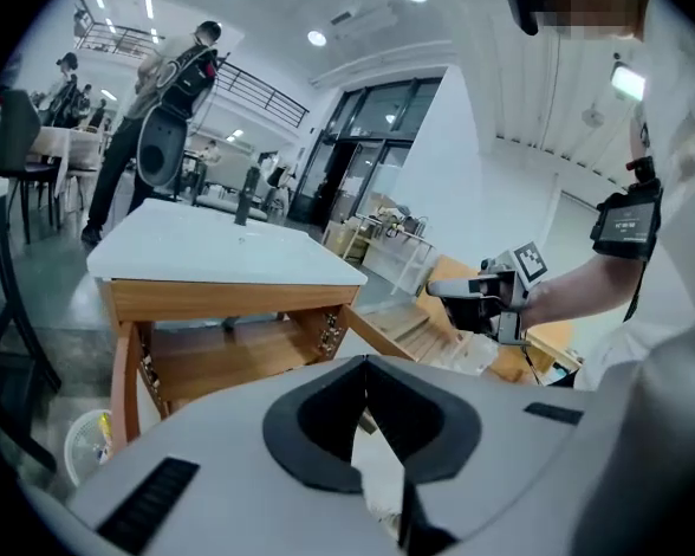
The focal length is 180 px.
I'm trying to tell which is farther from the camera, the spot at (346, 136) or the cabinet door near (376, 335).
spot at (346, 136)

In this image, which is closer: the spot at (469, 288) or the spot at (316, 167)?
spot at (469, 288)

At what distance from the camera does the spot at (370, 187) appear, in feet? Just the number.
11.4

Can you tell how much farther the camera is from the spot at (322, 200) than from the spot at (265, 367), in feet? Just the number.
12.3

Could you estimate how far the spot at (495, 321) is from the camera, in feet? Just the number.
0.7

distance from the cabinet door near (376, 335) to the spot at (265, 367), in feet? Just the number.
1.2

